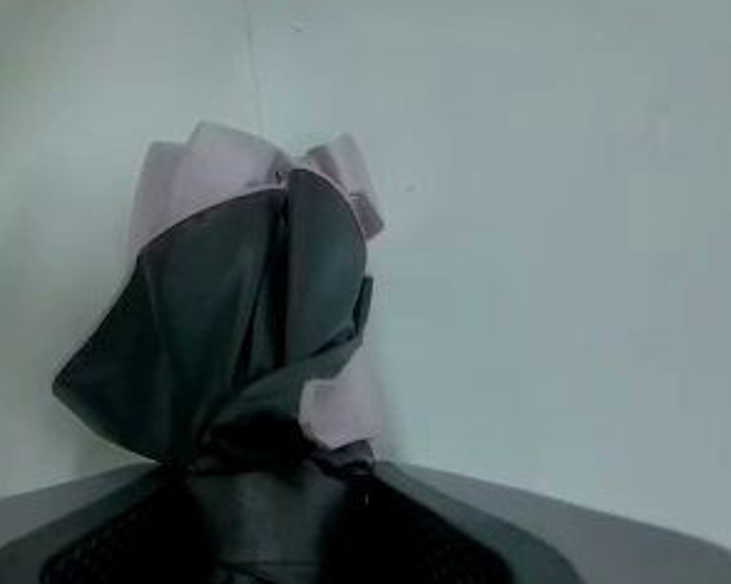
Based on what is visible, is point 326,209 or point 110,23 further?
point 110,23

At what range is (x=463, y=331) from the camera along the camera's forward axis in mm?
129

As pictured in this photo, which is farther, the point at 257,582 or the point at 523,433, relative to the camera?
the point at 523,433

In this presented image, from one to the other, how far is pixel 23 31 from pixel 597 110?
0.245 m

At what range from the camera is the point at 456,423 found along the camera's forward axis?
123 mm

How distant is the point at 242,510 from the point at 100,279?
92 mm

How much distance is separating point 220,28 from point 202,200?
0.244m

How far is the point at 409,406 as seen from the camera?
0.440 feet

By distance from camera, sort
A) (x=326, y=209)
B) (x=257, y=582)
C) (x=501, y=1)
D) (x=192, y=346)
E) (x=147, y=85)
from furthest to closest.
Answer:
(x=147, y=85) → (x=501, y=1) → (x=326, y=209) → (x=192, y=346) → (x=257, y=582)

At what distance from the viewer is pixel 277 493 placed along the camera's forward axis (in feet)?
0.271

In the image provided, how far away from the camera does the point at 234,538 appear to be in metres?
0.076

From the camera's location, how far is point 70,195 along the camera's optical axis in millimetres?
111

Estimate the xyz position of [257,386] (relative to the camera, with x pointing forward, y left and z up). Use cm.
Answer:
(9.4, 2.8, -2.5)

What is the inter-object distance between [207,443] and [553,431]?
9.7 cm

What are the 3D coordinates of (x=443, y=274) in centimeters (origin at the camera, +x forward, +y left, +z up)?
(13.8, -2.8, 0.6)

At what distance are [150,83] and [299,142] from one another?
0.301 feet

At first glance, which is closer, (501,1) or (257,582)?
(257,582)

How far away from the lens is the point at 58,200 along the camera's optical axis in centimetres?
10.6

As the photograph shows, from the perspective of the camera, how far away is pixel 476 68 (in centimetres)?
14.5

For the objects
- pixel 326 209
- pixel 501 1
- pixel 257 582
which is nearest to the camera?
pixel 257 582

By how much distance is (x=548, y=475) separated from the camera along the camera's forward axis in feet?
0.338

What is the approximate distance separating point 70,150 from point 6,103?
3.5 centimetres

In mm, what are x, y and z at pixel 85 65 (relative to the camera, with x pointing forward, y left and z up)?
(134, 132, 114)
